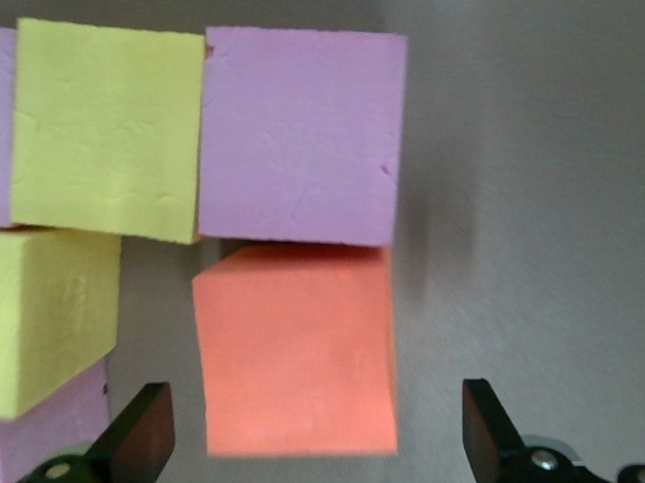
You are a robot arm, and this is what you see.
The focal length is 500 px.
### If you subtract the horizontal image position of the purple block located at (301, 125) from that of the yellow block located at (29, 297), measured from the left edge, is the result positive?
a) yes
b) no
b) no

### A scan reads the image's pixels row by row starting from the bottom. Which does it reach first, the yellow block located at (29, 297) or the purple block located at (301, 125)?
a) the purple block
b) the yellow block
b) the yellow block

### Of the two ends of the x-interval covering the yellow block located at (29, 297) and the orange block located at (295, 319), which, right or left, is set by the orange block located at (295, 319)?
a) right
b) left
a) right

